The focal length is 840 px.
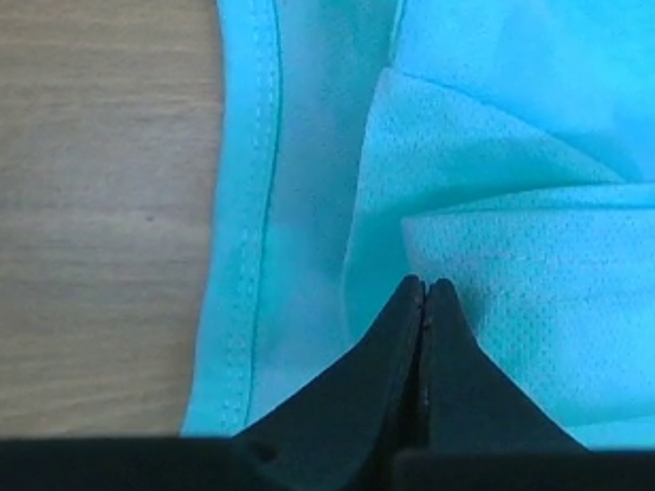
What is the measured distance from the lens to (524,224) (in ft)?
0.618

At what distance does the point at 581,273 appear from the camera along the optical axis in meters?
0.191

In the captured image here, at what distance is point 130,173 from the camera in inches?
8.57

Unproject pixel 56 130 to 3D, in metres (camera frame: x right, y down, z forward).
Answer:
(-0.066, -0.029, 0.217)

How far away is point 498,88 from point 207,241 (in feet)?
0.272

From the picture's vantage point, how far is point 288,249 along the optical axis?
8.40 inches

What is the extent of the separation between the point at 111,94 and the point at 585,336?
0.131m

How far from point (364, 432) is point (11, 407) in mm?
161

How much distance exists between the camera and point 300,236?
21.3 cm

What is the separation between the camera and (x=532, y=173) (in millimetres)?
196

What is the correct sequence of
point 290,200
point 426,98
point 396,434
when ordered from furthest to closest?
point 290,200, point 426,98, point 396,434

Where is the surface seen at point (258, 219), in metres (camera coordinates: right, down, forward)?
(-0.017, -0.007, 0.213)

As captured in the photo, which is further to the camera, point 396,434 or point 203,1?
point 203,1

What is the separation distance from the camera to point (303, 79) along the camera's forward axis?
0.211 m

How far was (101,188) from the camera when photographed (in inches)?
8.58

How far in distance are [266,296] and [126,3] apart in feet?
0.267

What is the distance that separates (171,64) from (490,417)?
0.511 ft

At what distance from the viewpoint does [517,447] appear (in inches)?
3.02

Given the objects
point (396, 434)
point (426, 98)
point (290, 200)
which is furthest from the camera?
point (290, 200)

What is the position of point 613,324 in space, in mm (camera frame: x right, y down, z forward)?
(68, 19, 192)

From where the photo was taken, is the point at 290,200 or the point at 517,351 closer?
the point at 517,351

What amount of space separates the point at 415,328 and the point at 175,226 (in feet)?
0.372

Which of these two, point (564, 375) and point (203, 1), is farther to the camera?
point (203, 1)
